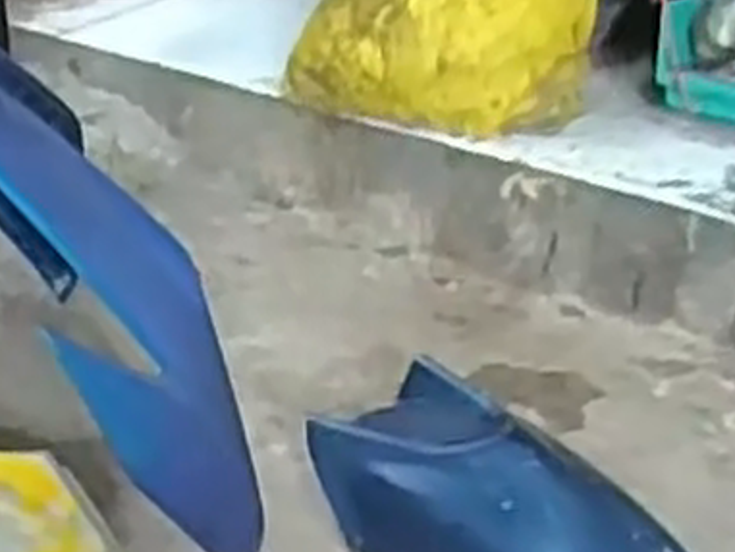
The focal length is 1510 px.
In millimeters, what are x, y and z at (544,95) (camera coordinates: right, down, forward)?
(168, -171, 1480)

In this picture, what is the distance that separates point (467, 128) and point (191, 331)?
548mm

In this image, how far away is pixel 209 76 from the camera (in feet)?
5.272

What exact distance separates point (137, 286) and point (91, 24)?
84.7cm

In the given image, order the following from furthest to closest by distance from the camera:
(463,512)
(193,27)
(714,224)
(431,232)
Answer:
(193,27) → (431,232) → (714,224) → (463,512)

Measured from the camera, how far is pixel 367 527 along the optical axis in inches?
41.56

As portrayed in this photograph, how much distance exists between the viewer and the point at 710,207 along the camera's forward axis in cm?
136.9

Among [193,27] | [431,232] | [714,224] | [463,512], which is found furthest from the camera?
[193,27]

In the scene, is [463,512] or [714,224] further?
[714,224]

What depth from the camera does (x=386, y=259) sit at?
148.6 centimetres

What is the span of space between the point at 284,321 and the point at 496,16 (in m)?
0.351

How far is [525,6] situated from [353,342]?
0.361 meters

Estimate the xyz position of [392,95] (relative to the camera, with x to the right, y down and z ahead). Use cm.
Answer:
(2.3, -17.1, 145.9)

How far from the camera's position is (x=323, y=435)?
3.643ft

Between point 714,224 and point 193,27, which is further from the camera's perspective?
point 193,27

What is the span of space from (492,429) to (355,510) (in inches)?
4.58

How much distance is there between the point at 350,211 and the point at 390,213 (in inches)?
1.68

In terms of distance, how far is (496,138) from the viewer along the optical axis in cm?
147.8

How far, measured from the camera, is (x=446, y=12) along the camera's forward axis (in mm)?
1447

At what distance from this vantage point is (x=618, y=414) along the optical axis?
126.4cm

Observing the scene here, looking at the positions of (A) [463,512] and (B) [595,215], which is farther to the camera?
(B) [595,215]

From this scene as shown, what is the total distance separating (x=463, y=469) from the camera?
105.9 centimetres

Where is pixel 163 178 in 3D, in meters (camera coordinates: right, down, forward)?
(-0.220, -0.105, 1.621)
